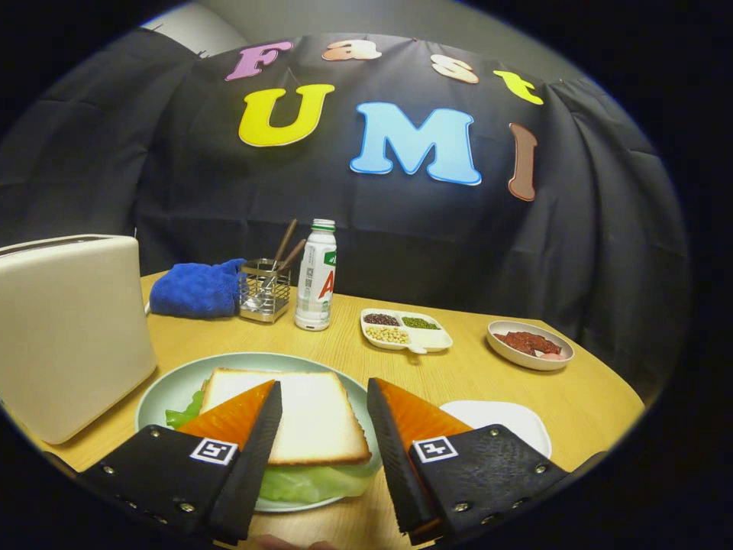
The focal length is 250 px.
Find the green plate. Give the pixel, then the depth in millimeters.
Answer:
(156, 397), 132 millimeters

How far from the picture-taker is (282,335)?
0.373 metres

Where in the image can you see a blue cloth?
(195, 289)

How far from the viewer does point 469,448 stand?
60 mm

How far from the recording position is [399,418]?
0.307 ft

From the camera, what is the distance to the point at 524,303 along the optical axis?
684 mm

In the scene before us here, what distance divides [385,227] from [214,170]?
0.586 metres

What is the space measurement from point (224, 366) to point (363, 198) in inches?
22.32

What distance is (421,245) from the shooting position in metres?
0.664

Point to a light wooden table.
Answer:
(584, 394)

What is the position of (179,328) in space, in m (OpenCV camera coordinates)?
(-0.291, 0.095, 0.304)

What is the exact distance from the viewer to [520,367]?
0.349m

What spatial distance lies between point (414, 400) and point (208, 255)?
2.559ft

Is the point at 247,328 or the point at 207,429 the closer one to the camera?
the point at 207,429

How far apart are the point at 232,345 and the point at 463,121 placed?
883mm

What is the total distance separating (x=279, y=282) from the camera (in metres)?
0.466

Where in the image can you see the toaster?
(56,332)

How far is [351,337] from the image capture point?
16.32 inches

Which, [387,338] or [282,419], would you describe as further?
[387,338]

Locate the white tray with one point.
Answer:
[511, 418]

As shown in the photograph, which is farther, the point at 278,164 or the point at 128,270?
the point at 278,164

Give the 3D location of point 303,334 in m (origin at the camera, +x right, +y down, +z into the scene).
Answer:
(-0.102, 0.114, 0.392)
